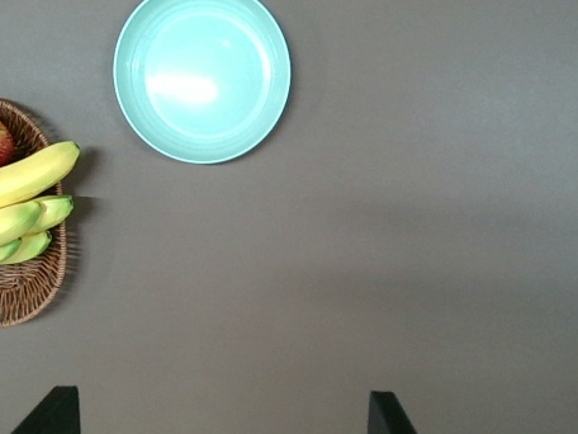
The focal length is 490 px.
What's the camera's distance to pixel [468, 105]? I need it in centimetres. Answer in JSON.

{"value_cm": 59.2}

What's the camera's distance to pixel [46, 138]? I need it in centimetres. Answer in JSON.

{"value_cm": 53.5}

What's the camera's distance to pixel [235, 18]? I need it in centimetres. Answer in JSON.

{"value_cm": 55.4}

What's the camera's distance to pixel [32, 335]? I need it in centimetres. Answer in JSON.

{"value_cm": 60.8}

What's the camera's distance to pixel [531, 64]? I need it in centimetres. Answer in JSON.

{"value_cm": 58.8}

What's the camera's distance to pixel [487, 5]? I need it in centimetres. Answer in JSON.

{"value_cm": 57.5}

